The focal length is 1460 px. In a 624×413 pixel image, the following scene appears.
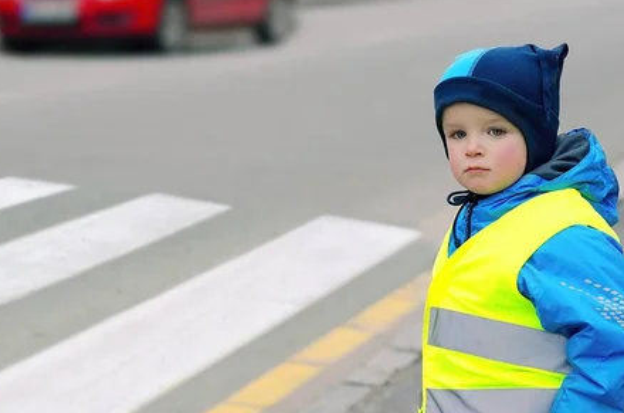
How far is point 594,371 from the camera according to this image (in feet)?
8.28

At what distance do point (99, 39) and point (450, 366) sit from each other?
14.8 m

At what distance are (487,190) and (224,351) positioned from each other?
3.16 m

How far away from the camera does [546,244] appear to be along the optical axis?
8.54 ft

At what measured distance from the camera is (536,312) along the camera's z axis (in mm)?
2602

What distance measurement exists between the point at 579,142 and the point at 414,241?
493 cm

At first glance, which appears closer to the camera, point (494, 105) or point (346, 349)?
point (494, 105)

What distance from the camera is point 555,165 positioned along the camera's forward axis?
106 inches

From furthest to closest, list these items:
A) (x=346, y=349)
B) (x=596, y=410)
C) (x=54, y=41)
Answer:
(x=54, y=41), (x=346, y=349), (x=596, y=410)

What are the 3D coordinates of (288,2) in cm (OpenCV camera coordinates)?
(-31, -268, 1919)

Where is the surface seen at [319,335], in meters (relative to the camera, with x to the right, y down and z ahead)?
(0.03, 0.52, 5.94)

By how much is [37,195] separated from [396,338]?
3186 millimetres

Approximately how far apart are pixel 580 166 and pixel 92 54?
14640mm

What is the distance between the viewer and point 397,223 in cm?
808

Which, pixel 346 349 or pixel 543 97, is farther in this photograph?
pixel 346 349

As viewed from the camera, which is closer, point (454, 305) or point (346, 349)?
point (454, 305)

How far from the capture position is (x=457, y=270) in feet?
8.82

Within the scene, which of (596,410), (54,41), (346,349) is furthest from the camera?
(54,41)

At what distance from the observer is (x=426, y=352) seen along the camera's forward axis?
2.79m

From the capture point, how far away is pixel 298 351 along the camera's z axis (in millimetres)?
5732

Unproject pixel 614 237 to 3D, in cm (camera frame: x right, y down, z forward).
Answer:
(56, 6, 270)

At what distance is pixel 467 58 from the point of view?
8.86 ft

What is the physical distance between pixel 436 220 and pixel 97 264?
2097 mm
